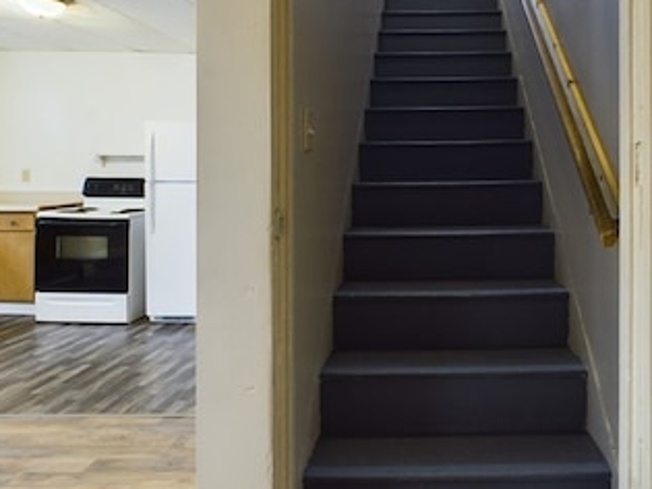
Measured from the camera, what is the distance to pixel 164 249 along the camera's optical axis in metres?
5.48

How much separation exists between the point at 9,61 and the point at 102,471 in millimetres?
4869

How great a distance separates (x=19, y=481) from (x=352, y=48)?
2234 mm

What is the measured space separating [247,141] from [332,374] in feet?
3.01

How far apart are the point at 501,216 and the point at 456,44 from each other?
145 cm

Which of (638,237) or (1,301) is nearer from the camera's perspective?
(638,237)

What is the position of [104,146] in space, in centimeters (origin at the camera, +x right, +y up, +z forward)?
(-203, 96, 625)

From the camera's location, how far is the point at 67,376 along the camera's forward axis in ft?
14.0

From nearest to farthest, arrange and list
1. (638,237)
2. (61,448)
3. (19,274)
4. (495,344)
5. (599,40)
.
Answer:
(638,237), (599,40), (495,344), (61,448), (19,274)

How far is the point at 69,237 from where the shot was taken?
5656mm

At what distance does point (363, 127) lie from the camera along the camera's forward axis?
9.70 ft

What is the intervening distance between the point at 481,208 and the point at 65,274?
4.21 metres

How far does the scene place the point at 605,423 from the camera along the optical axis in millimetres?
1623

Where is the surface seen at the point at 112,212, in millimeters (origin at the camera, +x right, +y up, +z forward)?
(-1836, 314, 5910)

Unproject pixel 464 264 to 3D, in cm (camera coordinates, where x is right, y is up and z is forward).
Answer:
(54, -7, 231)

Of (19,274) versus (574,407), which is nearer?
(574,407)

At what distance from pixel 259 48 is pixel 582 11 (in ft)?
4.26

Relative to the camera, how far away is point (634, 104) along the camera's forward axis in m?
1.10

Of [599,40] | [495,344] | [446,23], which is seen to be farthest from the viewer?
[446,23]

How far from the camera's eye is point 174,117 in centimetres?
614

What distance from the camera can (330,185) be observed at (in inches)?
83.3

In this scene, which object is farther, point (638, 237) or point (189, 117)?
point (189, 117)

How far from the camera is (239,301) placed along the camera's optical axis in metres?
1.23
